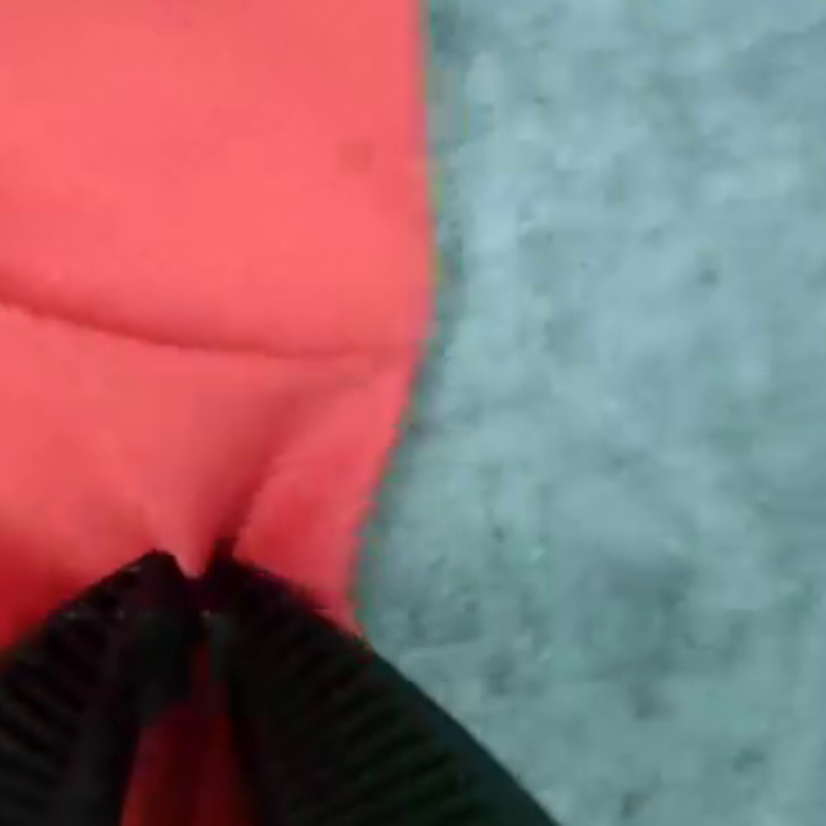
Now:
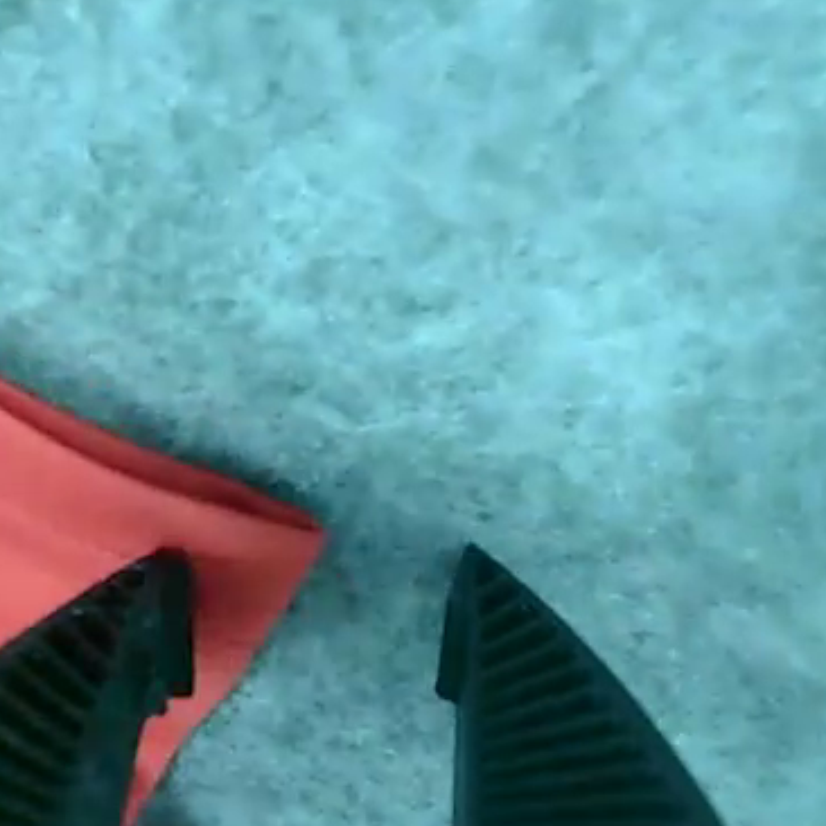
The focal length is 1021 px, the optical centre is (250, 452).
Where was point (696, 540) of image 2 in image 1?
[560, 407]
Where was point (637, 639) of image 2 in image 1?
[498, 536]
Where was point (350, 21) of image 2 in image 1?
out of view
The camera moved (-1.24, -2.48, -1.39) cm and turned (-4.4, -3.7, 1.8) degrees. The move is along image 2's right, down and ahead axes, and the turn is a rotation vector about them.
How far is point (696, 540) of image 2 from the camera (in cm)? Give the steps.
In image 1: (560, 407)
Lens distortion: small
With the camera's turn undone = (560, 407) rotated by (4.4, 3.7, -1.8) degrees = (633, 315)
Parallax in y = 315 - 540 = -225 px
Pixels from centre = 315 - 452 = -137 px
Depth = (focal length * move down - pixels from centre * move ahead) / parallax = (1021 * (-2.48) - (-137) * (-1.39)) / (-225) = (-2532.08 - 190.43) / (-225) = -2722.51 / (-225) = 12.1 cm
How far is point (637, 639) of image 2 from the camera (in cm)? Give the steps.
In image 1: (498, 536)
Lens distortion: small
With the camera's turn undone = (498, 536) rotated by (4.4, 3.7, -1.8) degrees = (569, 449)
Parallax in y = 449 - 639 = -190 px
Pixels from centre = 449 - 452 = -3 px
Depth = (focal length * move down - pixels from centre * move ahead) / parallax = (1021 * (-2.48) - (-3) * (-1.39)) / (-190) = (-2532.08 - 4.17) / (-190) = -2536.25 / (-190) = 13.3 cm
